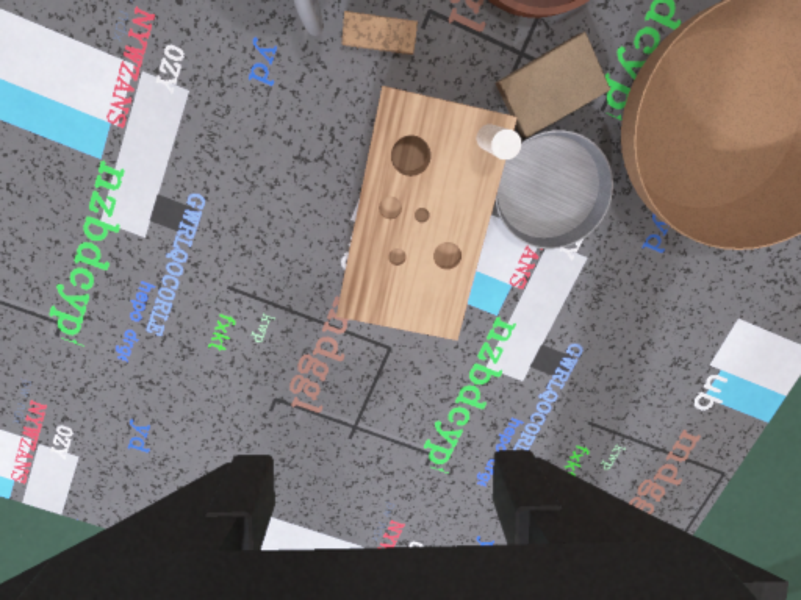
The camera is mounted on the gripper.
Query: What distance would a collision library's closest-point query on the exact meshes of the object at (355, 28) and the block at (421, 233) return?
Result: 2.5cm
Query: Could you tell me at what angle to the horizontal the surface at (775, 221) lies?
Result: 78°
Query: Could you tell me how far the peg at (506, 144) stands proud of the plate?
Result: 6.1cm
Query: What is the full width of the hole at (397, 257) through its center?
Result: 1.2cm
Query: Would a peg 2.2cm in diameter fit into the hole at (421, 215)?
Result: no
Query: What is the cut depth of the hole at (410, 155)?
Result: 3.1cm
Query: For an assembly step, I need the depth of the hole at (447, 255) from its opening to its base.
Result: 0.9cm
